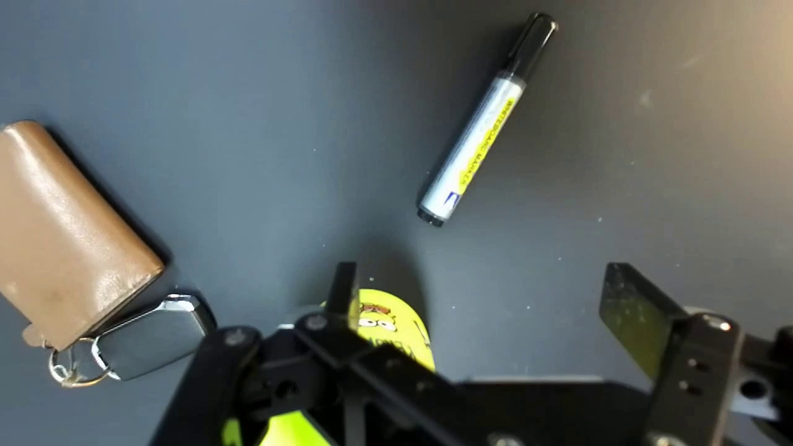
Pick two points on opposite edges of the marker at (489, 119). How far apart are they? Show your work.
Actual size ≈ 1.7 cm
Edge pixels: (475, 111), (502, 127)
Size in pixels = sqrt((502 - 475)^2 + (127 - 111)^2) = 31 px
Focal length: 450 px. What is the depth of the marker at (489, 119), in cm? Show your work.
Distance = focal length * actual size / size in pixels = 450 * 1.7 / 31 = 24.7 cm
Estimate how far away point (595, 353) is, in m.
0.298
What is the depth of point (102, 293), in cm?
25.8
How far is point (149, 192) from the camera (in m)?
0.274
